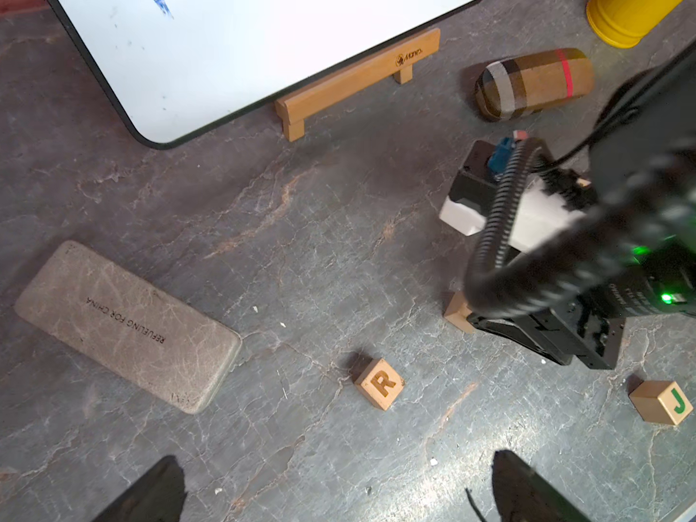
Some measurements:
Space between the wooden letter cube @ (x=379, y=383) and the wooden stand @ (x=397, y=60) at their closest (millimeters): 217
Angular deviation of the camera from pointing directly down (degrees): 21
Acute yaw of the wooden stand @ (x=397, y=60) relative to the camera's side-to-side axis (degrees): 33
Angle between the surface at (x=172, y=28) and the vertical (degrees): 23
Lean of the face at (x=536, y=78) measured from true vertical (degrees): 76
